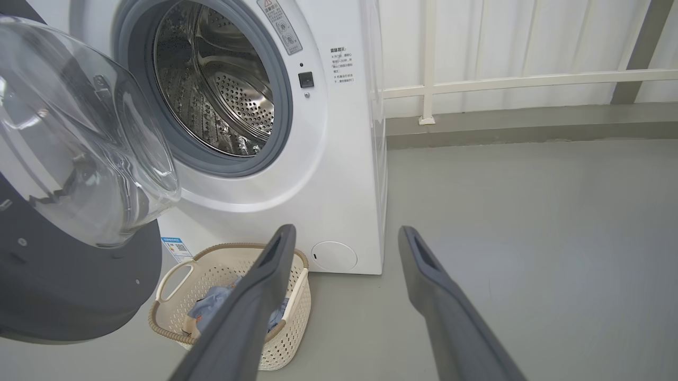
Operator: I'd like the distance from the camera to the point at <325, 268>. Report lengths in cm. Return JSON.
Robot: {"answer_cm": 62}
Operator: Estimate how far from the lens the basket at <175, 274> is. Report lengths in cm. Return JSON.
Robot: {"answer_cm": 54}
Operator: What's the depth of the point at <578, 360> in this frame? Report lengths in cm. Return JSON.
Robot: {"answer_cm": 41}
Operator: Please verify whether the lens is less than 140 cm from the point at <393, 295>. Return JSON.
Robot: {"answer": true}
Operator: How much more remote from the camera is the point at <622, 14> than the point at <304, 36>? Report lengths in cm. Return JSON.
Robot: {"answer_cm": 53}
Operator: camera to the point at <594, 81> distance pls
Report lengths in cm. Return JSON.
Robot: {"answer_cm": 101}
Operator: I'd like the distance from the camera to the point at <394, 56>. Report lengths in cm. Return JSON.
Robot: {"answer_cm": 112}
